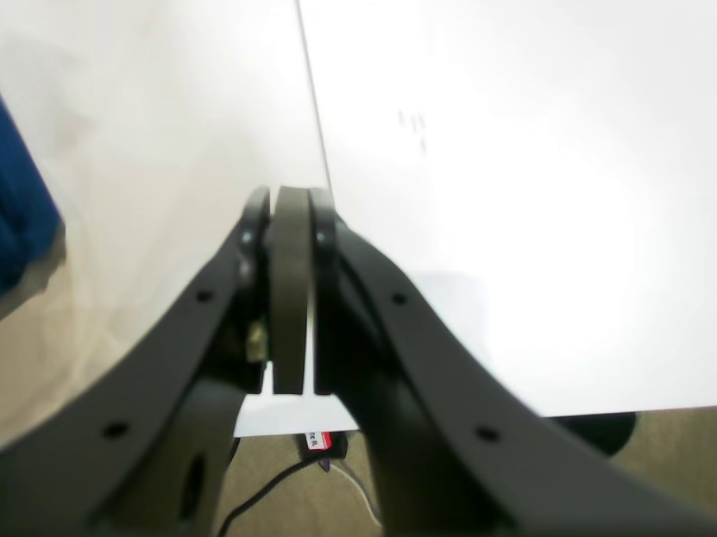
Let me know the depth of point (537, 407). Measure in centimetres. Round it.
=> It's roughly 20 cm from the lens.
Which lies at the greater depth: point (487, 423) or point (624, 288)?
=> Point (624, 288) is the farther one.
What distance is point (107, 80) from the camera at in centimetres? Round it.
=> I'd estimate 18 cm.
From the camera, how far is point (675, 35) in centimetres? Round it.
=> Depth: 17 cm.
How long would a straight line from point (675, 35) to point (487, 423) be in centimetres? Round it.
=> About 17 cm.
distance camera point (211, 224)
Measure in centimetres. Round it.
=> Somewhere near 19 cm.
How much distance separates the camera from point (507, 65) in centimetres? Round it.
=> 17 cm or so.
